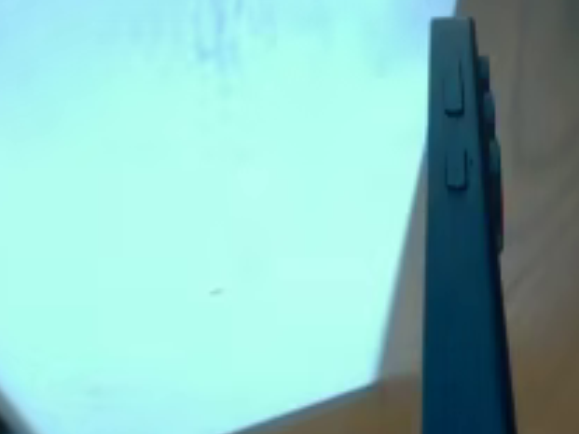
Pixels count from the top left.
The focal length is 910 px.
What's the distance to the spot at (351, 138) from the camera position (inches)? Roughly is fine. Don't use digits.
twenty-five inches
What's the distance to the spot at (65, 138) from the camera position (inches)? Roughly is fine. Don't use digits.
twenty-one inches
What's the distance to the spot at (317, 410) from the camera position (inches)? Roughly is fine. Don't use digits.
forty-one inches
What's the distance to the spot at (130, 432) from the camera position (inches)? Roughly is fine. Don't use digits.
thirty-seven inches
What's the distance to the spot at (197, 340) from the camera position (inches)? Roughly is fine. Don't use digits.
thirty-two inches
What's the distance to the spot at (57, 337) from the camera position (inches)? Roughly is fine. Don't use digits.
twenty-nine inches
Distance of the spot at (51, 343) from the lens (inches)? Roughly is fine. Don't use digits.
twenty-nine inches
